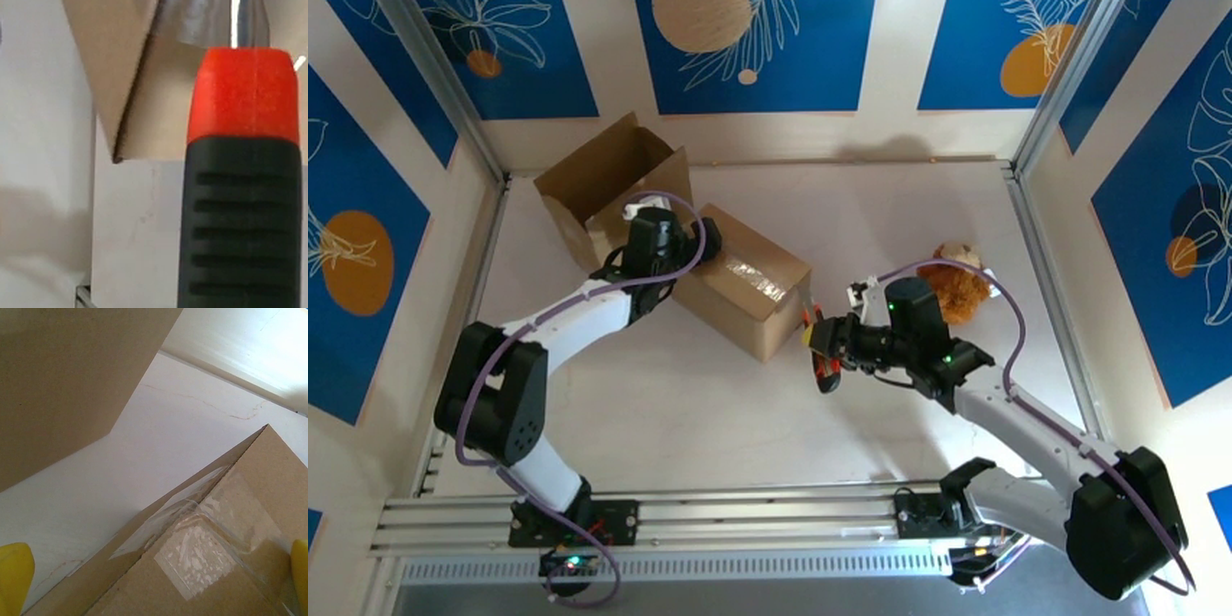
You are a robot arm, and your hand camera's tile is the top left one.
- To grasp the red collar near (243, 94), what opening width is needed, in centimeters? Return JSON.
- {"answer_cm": 1.4}
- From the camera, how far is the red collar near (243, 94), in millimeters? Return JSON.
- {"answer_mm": 67}
